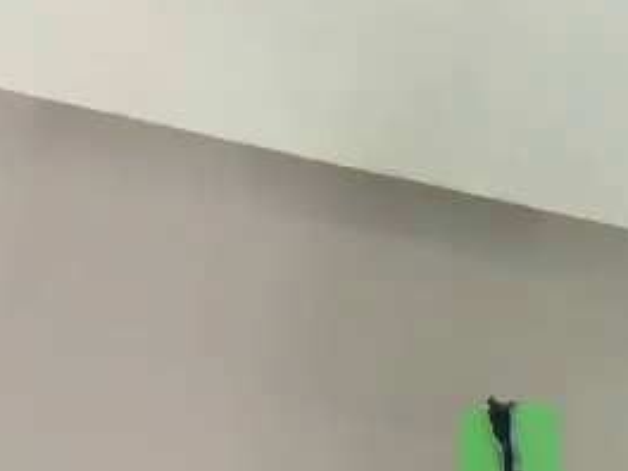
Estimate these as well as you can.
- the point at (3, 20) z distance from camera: 31 centimeters
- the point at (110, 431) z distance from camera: 51 centimeters
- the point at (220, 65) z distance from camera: 30 centimeters
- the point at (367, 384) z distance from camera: 47 centimeters
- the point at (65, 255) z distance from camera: 48 centimeters
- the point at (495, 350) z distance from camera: 46 centimeters
